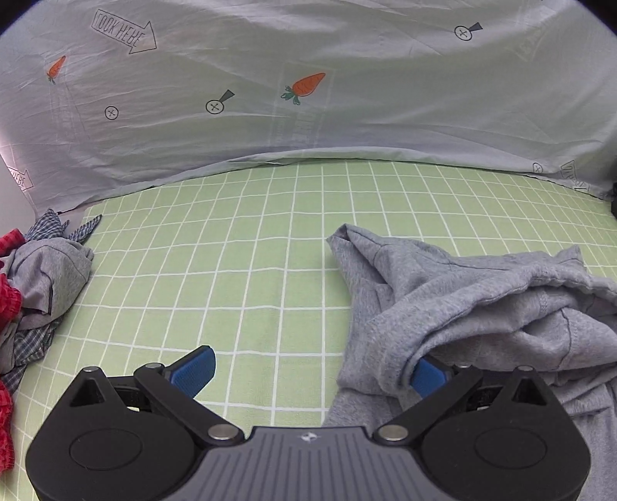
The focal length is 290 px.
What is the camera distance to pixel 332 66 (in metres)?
0.327

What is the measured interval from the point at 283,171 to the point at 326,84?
15.4cm

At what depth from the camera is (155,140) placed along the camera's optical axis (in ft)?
1.284

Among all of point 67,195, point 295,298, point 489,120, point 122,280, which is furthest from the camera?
point 67,195

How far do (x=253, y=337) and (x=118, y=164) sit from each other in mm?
437

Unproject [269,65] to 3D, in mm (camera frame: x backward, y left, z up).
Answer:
(-319, 54, 302)

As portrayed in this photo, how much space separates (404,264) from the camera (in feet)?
0.684

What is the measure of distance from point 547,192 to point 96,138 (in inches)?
32.35

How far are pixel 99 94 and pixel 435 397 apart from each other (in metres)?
0.560

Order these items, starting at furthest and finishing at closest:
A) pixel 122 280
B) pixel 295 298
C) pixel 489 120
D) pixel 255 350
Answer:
pixel 489 120 > pixel 122 280 > pixel 295 298 > pixel 255 350

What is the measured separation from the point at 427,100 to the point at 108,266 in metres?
0.530

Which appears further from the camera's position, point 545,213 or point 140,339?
point 545,213

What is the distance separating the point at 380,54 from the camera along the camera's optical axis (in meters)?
0.306

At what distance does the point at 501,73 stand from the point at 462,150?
0.548 feet

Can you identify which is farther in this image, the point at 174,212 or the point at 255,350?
the point at 174,212

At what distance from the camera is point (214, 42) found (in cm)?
27.5

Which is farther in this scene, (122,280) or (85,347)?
(122,280)

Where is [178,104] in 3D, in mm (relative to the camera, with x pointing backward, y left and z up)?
(-345, 197, 269)

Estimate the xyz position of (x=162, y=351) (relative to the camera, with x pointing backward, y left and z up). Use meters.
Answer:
(-0.239, 0.136, -0.065)

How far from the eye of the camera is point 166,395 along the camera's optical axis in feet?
0.240

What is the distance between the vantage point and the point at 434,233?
310 mm

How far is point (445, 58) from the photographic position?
0.295 metres

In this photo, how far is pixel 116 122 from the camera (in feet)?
1.153
